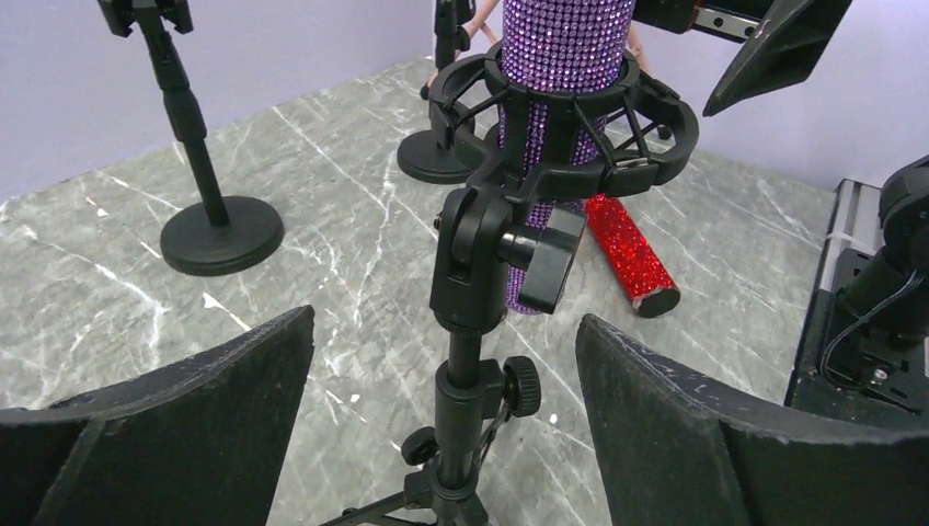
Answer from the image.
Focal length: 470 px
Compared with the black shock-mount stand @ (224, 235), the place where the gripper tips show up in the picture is lower.
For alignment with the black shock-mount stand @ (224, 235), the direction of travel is left.
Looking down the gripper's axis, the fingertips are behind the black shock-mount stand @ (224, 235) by 22cm.
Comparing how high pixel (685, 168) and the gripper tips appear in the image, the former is higher.
